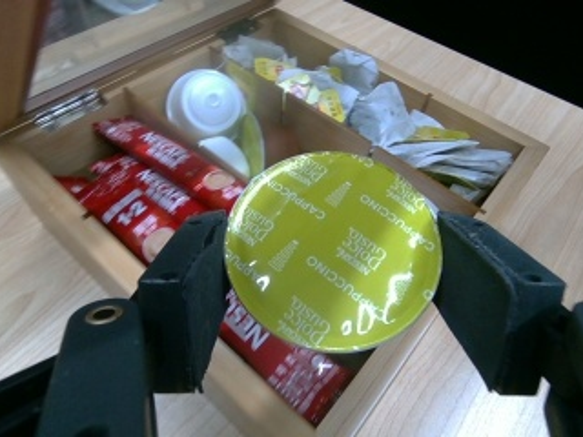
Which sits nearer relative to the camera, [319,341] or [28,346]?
[319,341]

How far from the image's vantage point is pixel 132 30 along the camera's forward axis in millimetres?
238

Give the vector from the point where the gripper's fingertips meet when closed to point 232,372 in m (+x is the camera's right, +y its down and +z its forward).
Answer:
(-0.032, 0.050, 0.034)

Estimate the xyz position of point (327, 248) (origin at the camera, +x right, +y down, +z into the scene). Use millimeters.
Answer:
(7, 6, 83)

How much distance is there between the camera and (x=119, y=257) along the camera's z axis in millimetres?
172

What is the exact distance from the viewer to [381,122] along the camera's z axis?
25.8 centimetres

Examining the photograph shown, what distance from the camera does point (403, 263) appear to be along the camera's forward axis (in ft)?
0.27

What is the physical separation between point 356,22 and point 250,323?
1.372ft

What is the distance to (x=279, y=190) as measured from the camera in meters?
0.09

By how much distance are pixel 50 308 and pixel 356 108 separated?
0.23m

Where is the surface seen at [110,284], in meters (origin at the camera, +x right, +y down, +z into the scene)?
(-0.089, 0.033, 0.194)

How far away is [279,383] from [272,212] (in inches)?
3.55

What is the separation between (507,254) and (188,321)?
5.8cm

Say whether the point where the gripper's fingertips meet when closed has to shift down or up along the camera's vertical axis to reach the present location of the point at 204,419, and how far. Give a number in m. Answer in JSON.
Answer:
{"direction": "down", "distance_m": 0.097}

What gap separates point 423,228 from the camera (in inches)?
3.41

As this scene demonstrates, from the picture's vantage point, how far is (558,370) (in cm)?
6.3

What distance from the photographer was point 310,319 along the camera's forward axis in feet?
0.25

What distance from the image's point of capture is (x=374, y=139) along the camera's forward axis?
0.25 m

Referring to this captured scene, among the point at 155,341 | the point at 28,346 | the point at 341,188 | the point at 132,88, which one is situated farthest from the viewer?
the point at 132,88

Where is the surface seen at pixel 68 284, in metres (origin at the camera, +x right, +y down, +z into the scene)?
(-0.137, 0.041, 0.242)

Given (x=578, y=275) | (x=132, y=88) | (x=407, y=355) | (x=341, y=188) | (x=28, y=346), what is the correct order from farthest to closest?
(x=578, y=275), (x=132, y=88), (x=28, y=346), (x=407, y=355), (x=341, y=188)

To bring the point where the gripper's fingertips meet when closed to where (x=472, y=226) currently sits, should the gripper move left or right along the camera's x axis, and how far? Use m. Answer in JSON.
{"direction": "right", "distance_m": 0.029}

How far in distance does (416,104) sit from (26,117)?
0.23 meters

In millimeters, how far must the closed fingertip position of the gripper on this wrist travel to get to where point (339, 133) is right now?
141

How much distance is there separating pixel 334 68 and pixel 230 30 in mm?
81

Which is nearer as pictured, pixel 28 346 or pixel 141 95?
pixel 28 346

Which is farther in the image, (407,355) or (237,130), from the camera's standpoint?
(237,130)
